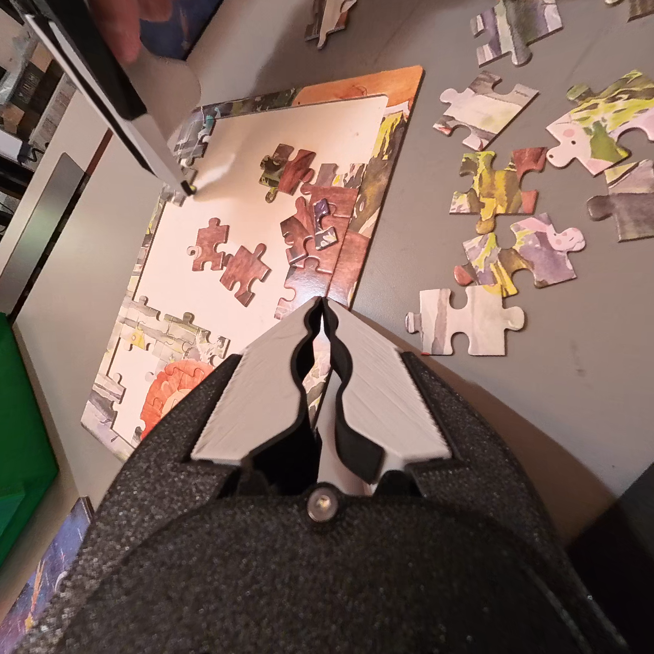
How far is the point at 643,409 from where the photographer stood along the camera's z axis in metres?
0.095

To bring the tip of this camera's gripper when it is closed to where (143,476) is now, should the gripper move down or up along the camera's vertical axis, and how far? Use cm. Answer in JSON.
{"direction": "down", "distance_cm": 4.7}

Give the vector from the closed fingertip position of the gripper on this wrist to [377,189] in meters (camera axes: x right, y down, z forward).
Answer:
(0.029, -0.063, 0.003)

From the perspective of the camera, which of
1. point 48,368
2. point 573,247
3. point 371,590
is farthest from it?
point 48,368

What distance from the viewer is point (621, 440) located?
0.316ft

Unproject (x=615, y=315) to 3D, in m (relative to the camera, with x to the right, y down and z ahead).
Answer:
(0.108, -0.004, 0.103)

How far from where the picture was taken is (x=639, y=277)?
10.2cm

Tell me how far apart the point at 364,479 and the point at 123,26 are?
24.1cm

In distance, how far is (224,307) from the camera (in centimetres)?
19.2

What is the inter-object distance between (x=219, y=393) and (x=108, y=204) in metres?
0.330

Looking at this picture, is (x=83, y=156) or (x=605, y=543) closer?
(x=605, y=543)

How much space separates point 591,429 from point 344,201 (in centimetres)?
15.5

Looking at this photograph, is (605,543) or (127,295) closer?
(605,543)

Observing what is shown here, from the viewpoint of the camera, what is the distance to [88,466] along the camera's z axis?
9.08 inches

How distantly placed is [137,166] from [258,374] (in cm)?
31.3

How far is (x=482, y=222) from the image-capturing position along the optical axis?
5.05 inches

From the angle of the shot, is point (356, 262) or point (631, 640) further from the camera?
point (356, 262)

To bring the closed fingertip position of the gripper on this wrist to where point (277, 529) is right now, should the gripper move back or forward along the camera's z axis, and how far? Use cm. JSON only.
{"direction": "back", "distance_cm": 10.5}

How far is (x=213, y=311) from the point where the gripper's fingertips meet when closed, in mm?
93

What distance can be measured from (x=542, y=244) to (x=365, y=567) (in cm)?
13.3

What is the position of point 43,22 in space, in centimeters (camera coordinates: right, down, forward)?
(-15.7, -16.9, 15.2)

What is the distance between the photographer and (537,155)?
122 millimetres

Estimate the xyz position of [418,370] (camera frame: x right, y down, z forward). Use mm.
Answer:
(30, 14, 89)

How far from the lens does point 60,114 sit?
7.682 ft

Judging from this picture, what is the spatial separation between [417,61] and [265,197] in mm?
119

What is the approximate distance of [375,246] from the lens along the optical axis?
0.150m

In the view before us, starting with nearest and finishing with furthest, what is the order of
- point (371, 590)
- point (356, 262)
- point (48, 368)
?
point (371, 590), point (356, 262), point (48, 368)
